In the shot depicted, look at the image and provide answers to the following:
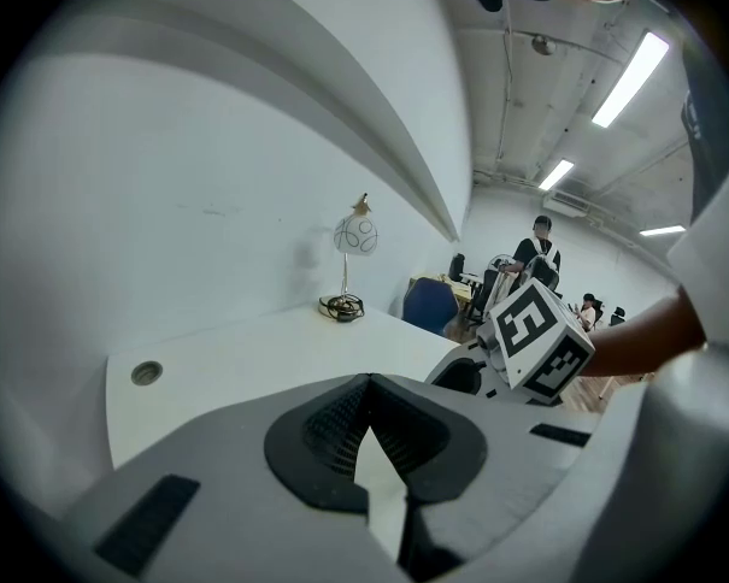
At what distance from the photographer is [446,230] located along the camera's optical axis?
2.90m

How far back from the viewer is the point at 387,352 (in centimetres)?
50.4

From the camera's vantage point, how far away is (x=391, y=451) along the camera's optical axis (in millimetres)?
80

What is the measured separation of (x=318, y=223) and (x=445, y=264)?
12.063 ft

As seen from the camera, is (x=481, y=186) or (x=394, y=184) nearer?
(x=394, y=184)

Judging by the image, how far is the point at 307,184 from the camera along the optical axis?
0.51 metres

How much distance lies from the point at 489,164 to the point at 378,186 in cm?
386.2

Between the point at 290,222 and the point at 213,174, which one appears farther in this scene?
the point at 290,222

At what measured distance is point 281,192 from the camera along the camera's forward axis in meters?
0.45

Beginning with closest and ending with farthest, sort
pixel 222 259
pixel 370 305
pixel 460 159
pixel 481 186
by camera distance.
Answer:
pixel 222 259, pixel 370 305, pixel 460 159, pixel 481 186

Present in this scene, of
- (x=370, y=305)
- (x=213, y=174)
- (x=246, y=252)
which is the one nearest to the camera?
(x=213, y=174)

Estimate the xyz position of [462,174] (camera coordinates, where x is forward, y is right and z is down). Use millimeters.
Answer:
(1921, 1257, -1519)

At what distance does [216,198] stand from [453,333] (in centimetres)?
315.8

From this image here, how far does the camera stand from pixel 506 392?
0.442 ft

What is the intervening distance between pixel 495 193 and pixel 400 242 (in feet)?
14.44

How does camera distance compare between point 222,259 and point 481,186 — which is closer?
point 222,259

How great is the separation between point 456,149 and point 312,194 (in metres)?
1.67

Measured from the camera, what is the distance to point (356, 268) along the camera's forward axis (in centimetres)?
91.1

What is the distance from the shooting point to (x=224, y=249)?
0.38m

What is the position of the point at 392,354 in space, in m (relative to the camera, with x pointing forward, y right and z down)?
(0.499, 0.078, 0.181)

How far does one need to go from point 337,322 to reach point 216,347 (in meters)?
0.37

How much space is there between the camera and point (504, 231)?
372.7 centimetres

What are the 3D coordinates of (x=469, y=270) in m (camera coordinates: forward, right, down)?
(4.357, 2.758, -0.550)
